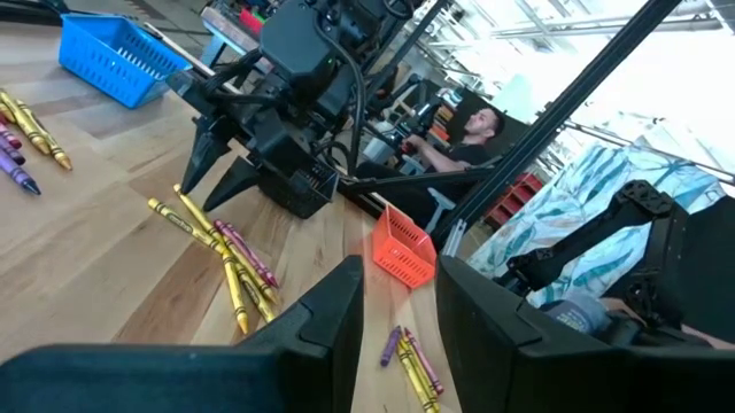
Input: How much up-down offset separates the yellow crayon at column 236, row 290 from the TCP's approach line in the tool frame?
Output: Down: 13.2 cm
Input: how far to strafe and how far to raise or lower to aim at the pink crayon at column 409, row 336
Output: Right: 3.9 cm, down: 26.6 cm
Input: Along the line the hand is pointing, how far ahead of the fingertips does the yellow crayon at column 236, row 290 lie?
Output: Around 19.9 cm
Input: Operator check: the yellow crayon at column 236, row 290 left or right of TCP?
Output: Left
Input: What's the distance from my viewpoint to the pink crayon at column 409, row 336?
Output: Around 48.4 cm
